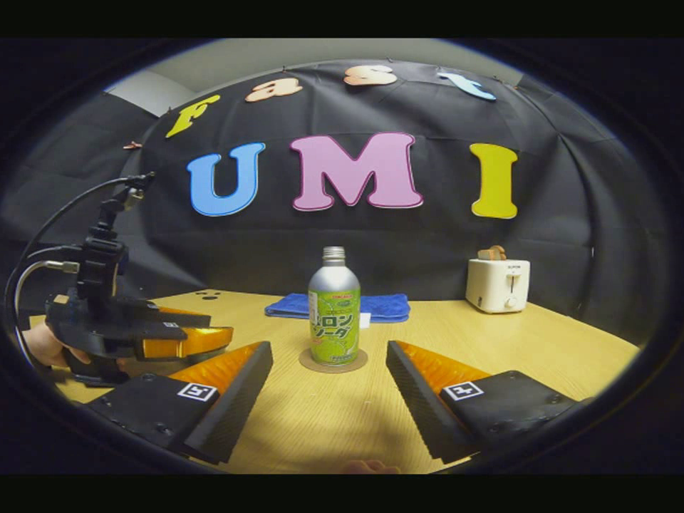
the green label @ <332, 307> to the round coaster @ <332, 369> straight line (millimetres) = 104
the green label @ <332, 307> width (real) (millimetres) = 61
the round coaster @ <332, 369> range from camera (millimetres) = 273
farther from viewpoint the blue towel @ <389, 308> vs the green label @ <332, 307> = blue towel
